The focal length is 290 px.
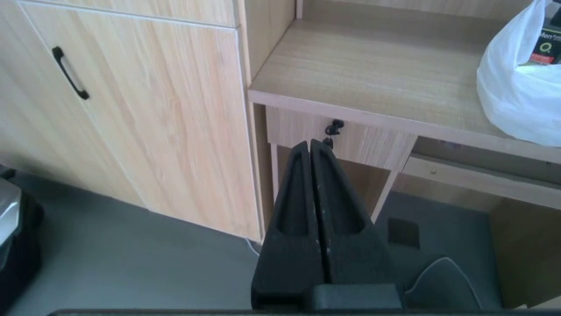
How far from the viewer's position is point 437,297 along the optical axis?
0.955m

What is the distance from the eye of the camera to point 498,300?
94.6 centimetres

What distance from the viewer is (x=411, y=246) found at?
1.047 m

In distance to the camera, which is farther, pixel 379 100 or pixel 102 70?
pixel 102 70

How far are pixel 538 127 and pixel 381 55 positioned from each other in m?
0.303

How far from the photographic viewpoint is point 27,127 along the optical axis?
83.3cm

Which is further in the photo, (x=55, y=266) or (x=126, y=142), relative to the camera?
(x=55, y=266)

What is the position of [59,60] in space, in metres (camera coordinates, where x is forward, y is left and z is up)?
(0.564, 0.434, 0.203)

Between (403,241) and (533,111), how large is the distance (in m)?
0.744

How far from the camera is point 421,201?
1164 millimetres

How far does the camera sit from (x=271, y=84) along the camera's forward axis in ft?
1.750

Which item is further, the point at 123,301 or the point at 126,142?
the point at 123,301

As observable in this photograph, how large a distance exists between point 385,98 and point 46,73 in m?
0.720

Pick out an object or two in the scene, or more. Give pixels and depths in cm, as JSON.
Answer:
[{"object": "bag", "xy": [526, 75], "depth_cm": 40.2}]

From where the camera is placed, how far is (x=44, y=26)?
1.759ft

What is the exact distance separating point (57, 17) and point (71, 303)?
82.9 cm

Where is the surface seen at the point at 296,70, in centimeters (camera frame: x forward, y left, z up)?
(56.4, -3.5, 18.1)

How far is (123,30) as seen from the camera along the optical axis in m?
0.496
